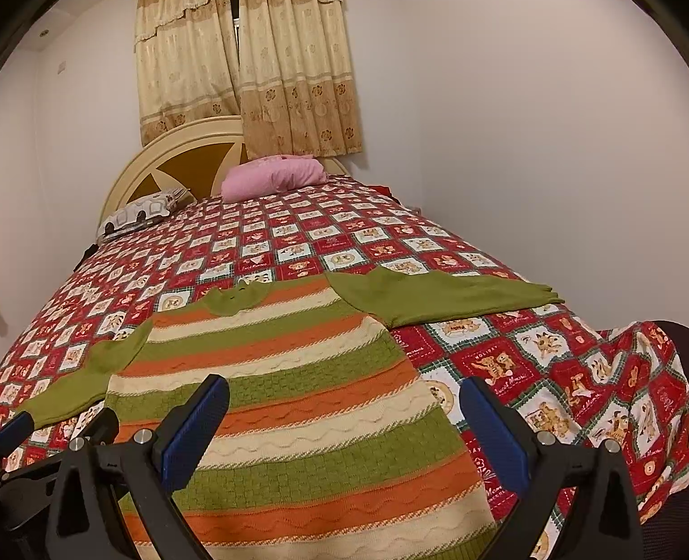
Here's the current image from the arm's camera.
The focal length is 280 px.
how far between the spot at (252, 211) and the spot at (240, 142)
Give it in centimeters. Around 80.3 centimeters.
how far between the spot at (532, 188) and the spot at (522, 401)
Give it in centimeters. Around 125.2 centimeters.
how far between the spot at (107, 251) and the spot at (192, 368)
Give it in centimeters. Around 124.7 centimeters.
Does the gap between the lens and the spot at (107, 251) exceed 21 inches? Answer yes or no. yes
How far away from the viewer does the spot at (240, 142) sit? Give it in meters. Looks like 1.492 meters.
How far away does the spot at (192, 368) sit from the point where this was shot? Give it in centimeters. 31.2 centimeters or so.
